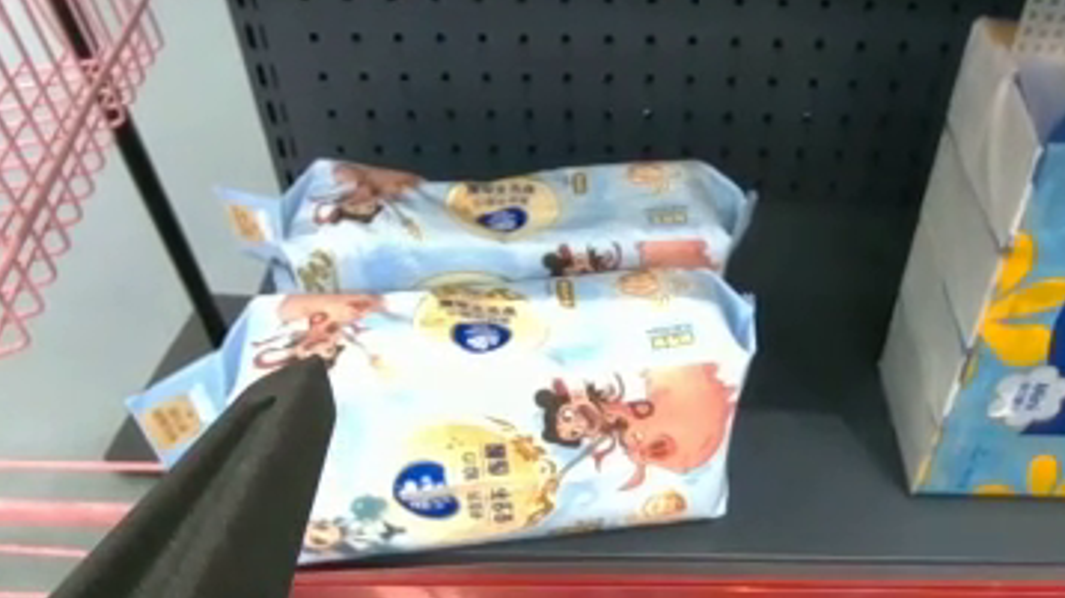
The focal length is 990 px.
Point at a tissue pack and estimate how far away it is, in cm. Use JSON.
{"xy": [539, 397], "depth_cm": 40.0}
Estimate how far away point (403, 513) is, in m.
0.427
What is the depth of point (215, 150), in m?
1.509
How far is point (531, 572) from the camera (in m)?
0.453
